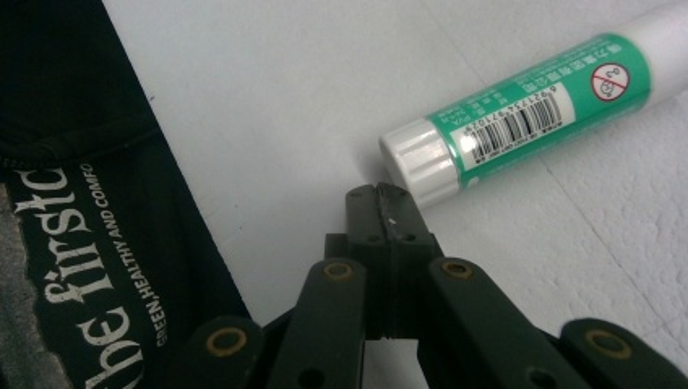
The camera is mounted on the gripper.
### How much farther from the viewer is the surface at (213, 206) than the green-and-white cylindrical plastic glue stick seen at (533, 114)? [centimetres] Number only.
3.4

### How much farther from the viewer is the surface at (104, 106) than the surface at (179, 112)? [centimetres] Number only.
3.4

### How much farther from the viewer is the surface at (112, 29) than the surface at (437, 91)? [centimetres] Number only.
2.2

### what depth is the surface at (78, 85) at
[centimetres] Number only.
16.7

### Please report the distance between the lens and the surface at (23, 245). [centimetres] Number only.
12.9

### What's the 3D distance the green-and-white cylindrical plastic glue stick seen at (533, 114) to the surface at (437, 91)? [centimetres] Number only.
3.9

### How far do you reckon the surface at (104, 106) is from the surface at (23, 245)? [centimetres] Number only.
7.5

